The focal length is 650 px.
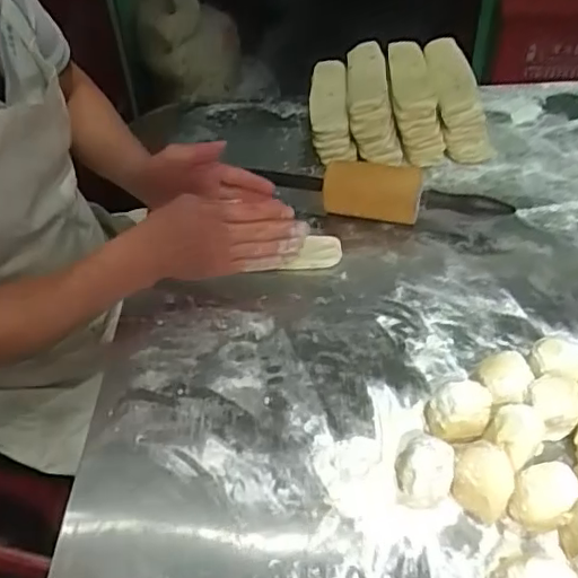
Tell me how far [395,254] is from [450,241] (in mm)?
74

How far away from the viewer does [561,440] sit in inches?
23.77

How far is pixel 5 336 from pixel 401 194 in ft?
1.596

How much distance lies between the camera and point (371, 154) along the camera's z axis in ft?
2.987

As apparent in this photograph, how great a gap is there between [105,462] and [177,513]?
3.60 inches

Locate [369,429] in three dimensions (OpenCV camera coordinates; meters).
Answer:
(0.077, 0.134, 0.622)

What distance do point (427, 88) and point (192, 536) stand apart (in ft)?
2.177

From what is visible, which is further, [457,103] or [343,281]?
[457,103]

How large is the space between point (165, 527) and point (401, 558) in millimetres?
202

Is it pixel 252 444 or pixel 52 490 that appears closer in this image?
pixel 252 444

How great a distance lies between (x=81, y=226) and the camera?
877mm

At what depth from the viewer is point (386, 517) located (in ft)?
1.831

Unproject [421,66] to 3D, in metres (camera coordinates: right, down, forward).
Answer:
(0.190, -0.320, 0.930)

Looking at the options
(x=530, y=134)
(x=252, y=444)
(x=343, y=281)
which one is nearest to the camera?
(x=252, y=444)

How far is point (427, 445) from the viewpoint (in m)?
0.554

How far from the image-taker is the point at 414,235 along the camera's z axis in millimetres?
821

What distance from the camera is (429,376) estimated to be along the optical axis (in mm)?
668

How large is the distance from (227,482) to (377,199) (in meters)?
0.404

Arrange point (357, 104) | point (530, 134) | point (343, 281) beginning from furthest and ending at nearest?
point (530, 134) > point (357, 104) > point (343, 281)

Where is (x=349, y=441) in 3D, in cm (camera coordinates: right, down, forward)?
(5.7, 14.5, 61.5)

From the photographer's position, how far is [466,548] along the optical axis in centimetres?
54.1

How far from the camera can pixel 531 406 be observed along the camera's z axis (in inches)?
23.07

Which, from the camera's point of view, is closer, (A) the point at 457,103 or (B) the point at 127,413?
(B) the point at 127,413
